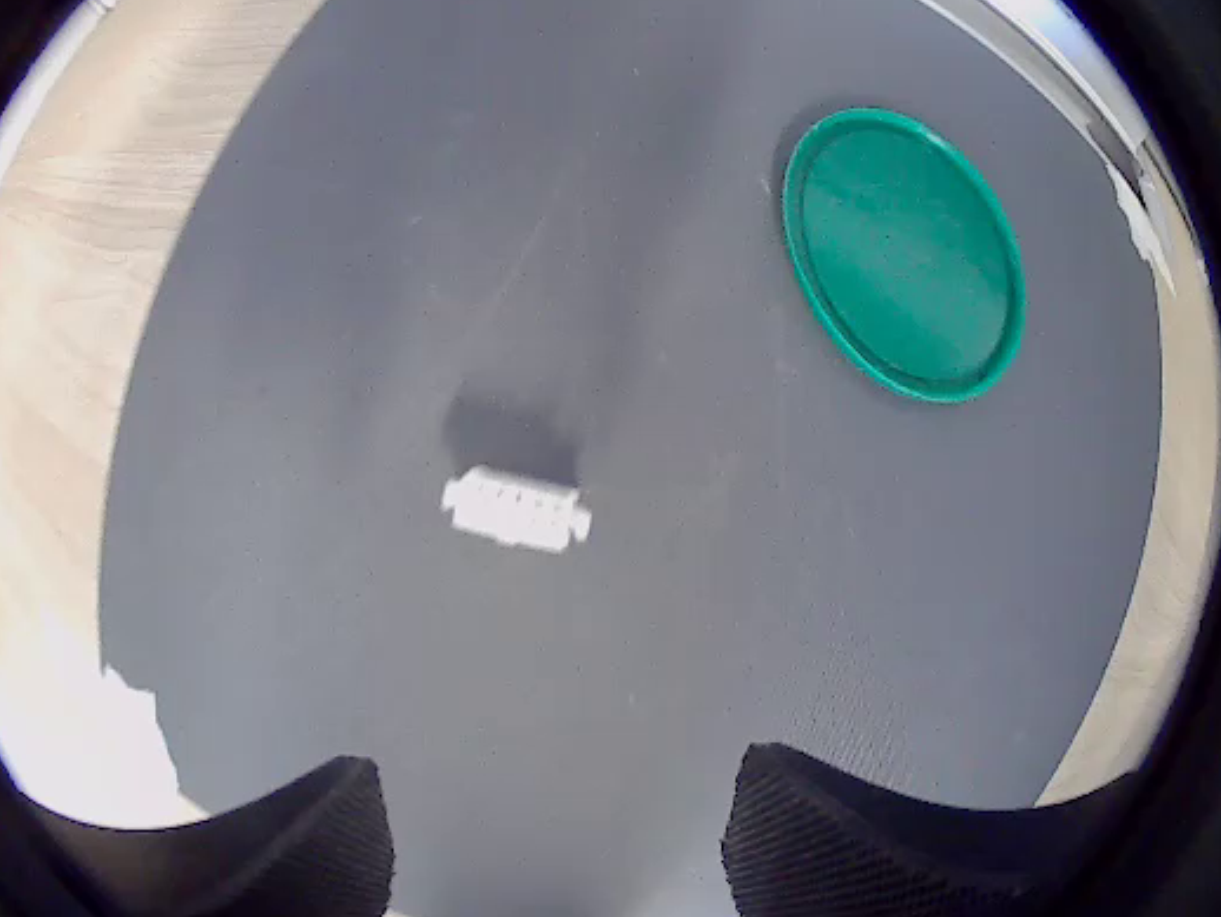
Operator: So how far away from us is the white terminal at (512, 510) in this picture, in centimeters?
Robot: ~13.3 cm
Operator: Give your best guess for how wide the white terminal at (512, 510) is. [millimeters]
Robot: ~14 mm
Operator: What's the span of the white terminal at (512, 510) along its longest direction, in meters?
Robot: ~0.030 m
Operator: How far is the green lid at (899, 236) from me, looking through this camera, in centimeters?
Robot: ~15.4 cm
